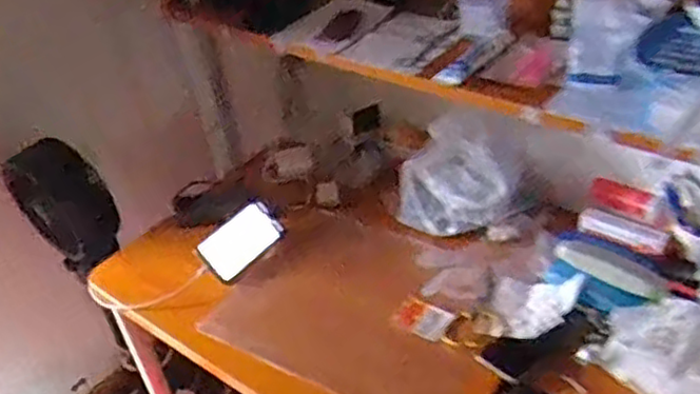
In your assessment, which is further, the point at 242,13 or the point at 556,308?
the point at 242,13

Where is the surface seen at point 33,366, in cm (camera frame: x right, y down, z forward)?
(-72.3, 38.6, 165.1)

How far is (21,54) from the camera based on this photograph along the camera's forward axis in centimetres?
143.2

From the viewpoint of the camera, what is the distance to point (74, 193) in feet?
4.46

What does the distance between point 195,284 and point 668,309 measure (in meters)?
0.71

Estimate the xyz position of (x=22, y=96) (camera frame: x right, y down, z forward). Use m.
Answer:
(-0.665, -0.205, 1.469)

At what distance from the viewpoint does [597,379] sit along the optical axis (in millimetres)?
959

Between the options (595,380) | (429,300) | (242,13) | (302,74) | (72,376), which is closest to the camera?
(595,380)

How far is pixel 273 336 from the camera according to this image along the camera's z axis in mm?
1129

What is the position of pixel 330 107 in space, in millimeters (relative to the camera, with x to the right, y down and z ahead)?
(-40, -183, 1489)

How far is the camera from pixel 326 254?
48.62 inches

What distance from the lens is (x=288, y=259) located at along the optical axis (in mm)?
1239

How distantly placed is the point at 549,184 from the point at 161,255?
2.244 ft

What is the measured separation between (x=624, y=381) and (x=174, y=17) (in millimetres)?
950

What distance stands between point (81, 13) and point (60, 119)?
0.756 feet

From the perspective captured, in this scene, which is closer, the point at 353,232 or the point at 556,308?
the point at 556,308

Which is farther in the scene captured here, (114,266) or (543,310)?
(114,266)

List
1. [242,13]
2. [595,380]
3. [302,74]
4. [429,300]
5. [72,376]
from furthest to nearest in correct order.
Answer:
[72,376], [302,74], [242,13], [429,300], [595,380]

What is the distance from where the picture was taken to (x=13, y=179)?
1.33 m

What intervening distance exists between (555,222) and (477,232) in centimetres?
13.7

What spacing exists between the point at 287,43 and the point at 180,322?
18.14 inches

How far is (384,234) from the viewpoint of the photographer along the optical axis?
1.24m

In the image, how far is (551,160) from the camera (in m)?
1.20
